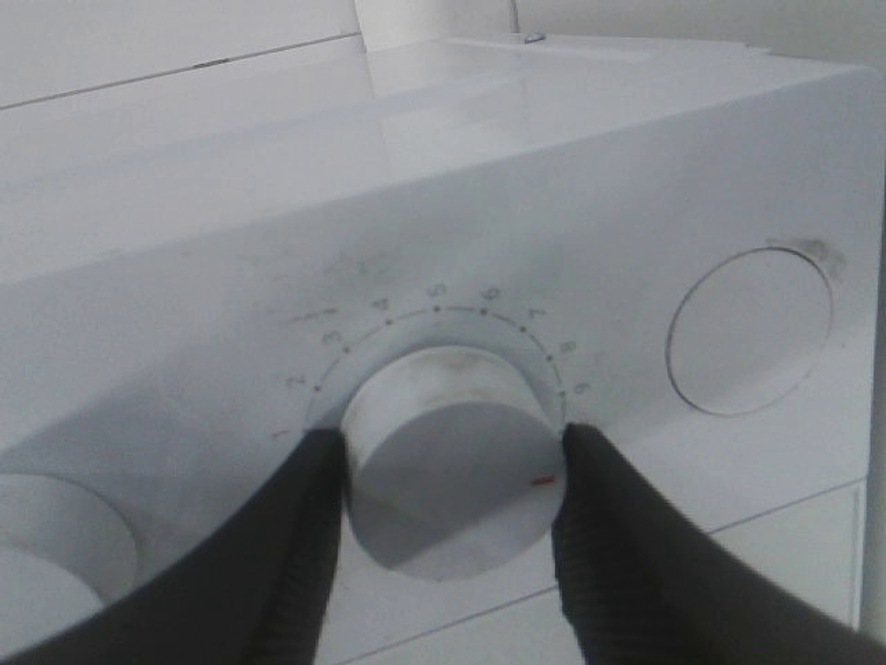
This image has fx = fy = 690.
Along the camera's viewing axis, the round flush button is 133 millimetres out.
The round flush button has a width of 35 millimetres.
